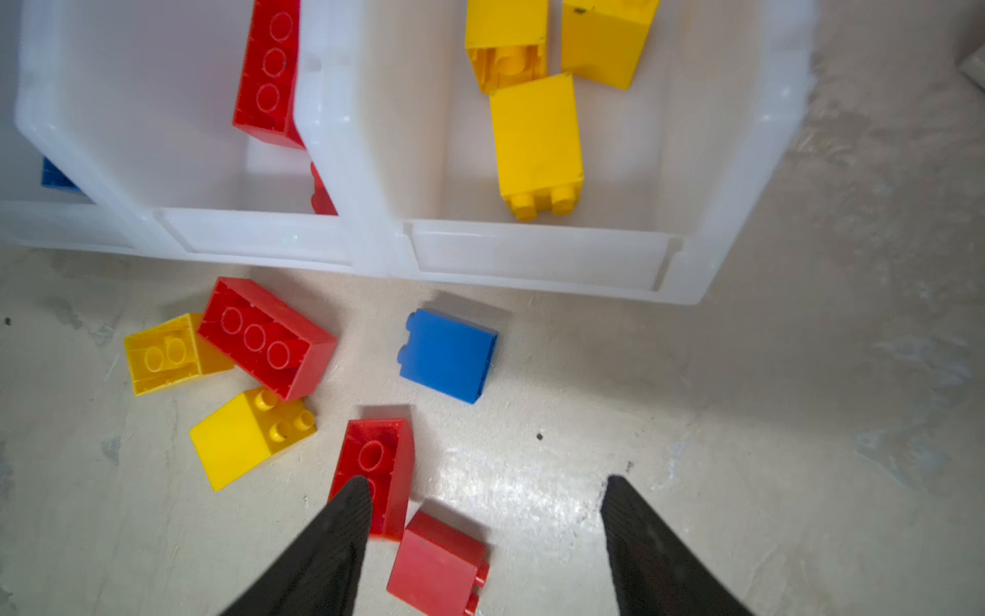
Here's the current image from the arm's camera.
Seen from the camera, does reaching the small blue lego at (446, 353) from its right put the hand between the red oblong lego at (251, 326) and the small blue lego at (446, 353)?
no
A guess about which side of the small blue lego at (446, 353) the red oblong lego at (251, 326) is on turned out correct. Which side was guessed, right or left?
left
